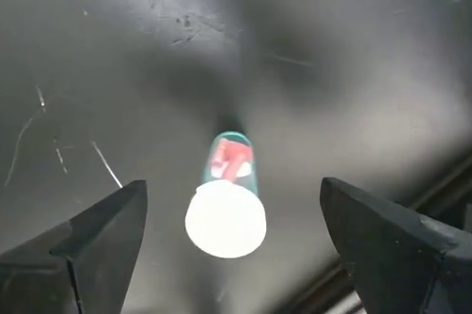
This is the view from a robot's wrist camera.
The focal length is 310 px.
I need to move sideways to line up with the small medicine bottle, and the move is 0.5 centimetres to the left.
